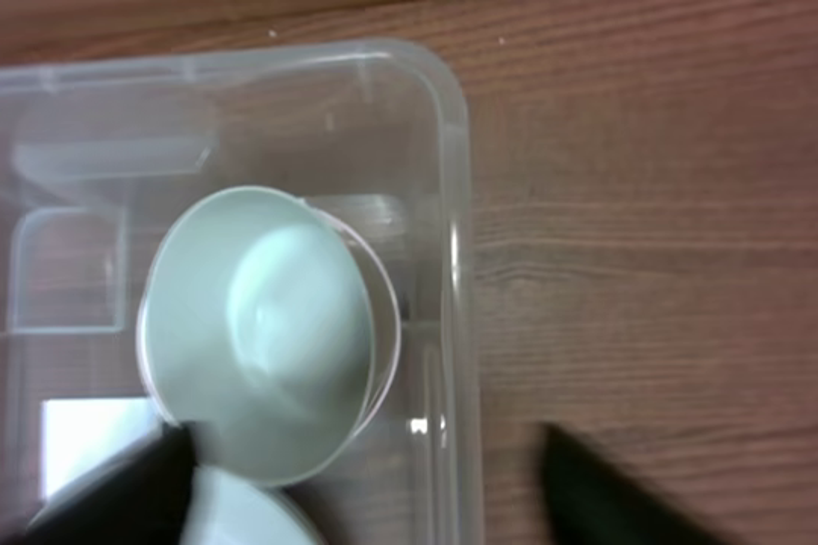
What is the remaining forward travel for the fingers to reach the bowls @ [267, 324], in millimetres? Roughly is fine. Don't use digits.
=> one hundred forty-eight millimetres
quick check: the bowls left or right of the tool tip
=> left
